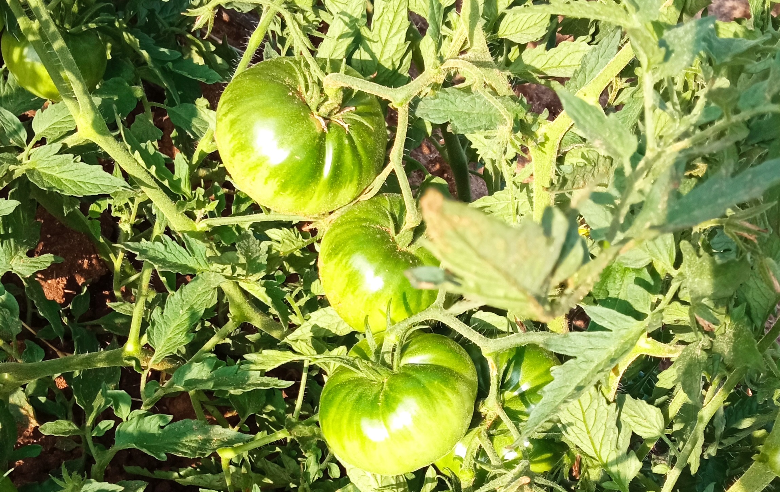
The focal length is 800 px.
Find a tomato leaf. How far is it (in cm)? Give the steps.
Position in the image: (174, 437)
Edge pixels: (116, 432), (249, 440)
Span in the image = sqrt((249 - 116)^2 + (440 - 432)^2) = 133 px
Actual span ≈ 7.4 cm
Distance from the camera = focal length * actual span / span in the image = 800 * 7.4 / 133 = 44.5 cm
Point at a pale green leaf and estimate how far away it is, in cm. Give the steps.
Position in the image: (586, 359)
Edge pixels: (523, 432), (629, 316)
Span in the image = sqrt((629 - 523)^2 + (432 - 316)^2) = 157 px
Actual span ≈ 6.0 cm
Distance from the camera = focal length * actual span / span in the image = 800 * 6.0 / 157 = 30.6 cm
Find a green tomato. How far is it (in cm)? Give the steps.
Position in the image: (297, 140)
Edge pixels: (219, 106), (378, 173)
Span in the image = sqrt((378 - 219)^2 + (173 - 106)^2) = 173 px
Actual span ≈ 9.1 cm
Distance from the camera = focal length * actual span / span in the image = 800 * 9.1 / 173 = 42.1 cm
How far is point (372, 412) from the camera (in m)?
0.395
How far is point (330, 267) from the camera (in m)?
0.434
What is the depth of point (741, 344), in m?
0.339
